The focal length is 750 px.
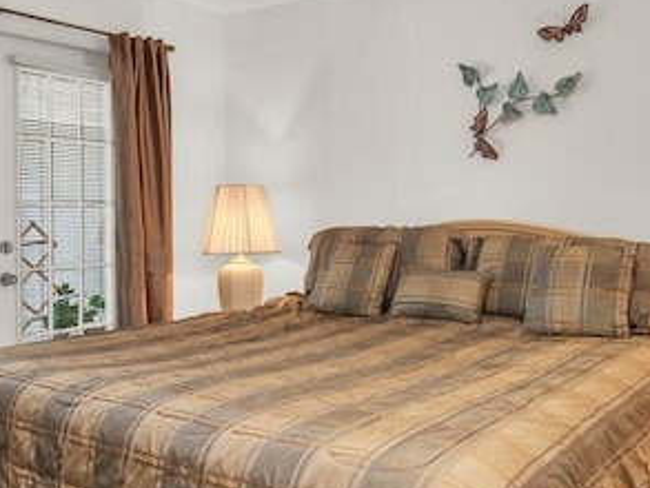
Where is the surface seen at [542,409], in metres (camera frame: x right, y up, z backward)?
(0.51, -0.38, -1.74)

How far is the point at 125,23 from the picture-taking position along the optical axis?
4080 millimetres

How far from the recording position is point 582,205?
3.29 metres

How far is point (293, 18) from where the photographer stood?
4.30 metres

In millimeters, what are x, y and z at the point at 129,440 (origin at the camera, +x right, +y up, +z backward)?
(-437, -441, -1741)

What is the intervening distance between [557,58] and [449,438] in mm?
2360

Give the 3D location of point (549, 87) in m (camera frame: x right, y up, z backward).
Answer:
(1.04, 0.72, -3.37)

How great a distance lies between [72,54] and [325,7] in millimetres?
1368

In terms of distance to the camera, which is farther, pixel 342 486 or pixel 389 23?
pixel 389 23

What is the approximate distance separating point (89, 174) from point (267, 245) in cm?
100

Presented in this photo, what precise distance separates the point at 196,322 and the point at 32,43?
1.73m

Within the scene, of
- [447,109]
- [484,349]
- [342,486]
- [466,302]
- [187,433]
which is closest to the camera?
[342,486]

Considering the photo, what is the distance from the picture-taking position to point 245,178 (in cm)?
457

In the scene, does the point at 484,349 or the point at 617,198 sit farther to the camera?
the point at 617,198

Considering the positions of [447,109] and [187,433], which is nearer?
[187,433]

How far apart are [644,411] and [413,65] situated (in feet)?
7.57

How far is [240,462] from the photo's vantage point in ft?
5.09

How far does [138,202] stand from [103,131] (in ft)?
1.49

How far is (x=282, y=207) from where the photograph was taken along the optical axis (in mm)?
4385

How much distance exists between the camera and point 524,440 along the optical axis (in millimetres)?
1533

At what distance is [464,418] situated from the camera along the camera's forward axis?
5.41 ft

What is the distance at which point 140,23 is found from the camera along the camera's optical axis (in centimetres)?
416

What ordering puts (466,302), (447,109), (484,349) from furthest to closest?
1. (447,109)
2. (466,302)
3. (484,349)
